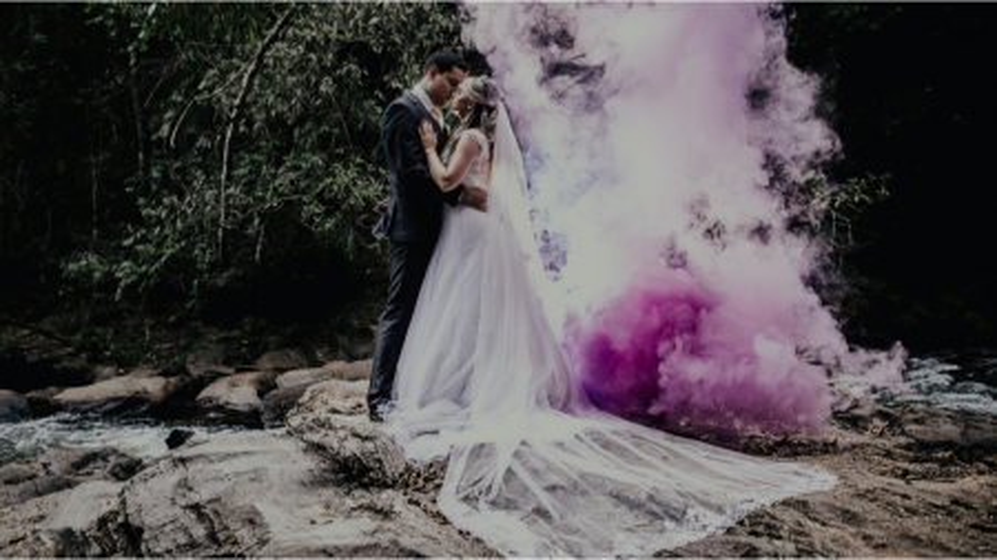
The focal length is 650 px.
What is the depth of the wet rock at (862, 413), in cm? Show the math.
Edge pixels: (833, 414), (898, 423)
Physical size: about 41.0 cm
Apparent size = sqrt((898 - 833)^2 + (423 - 414)^2) = 66 px
Depth = focal length * physical size / apparent size = 650 * 41.0 / 66 = 403.8 cm
